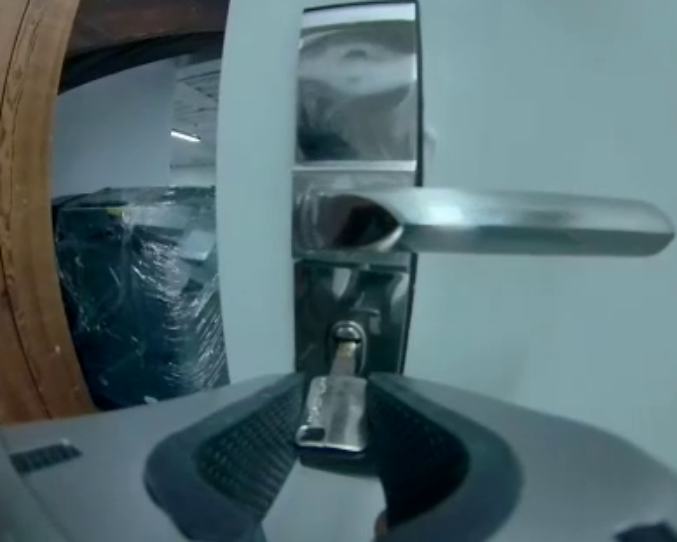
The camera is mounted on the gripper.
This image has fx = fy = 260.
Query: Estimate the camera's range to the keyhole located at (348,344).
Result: Around 15.0 cm.
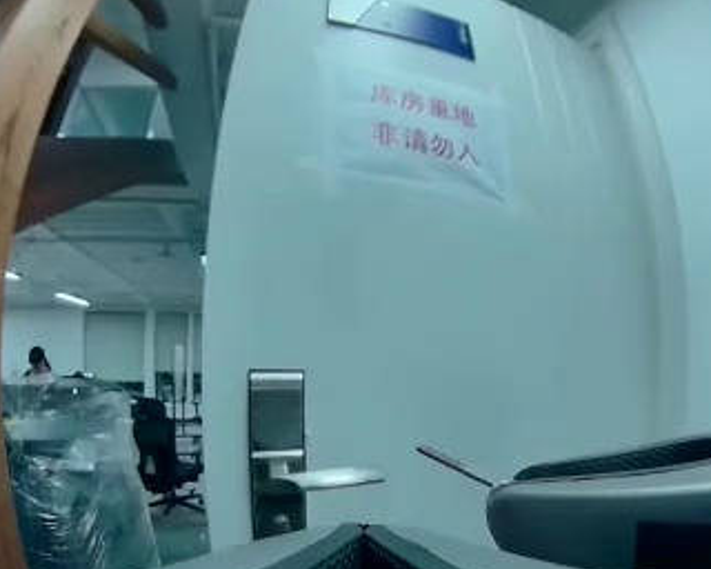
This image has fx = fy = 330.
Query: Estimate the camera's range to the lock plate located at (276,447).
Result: Around 36.8 cm.
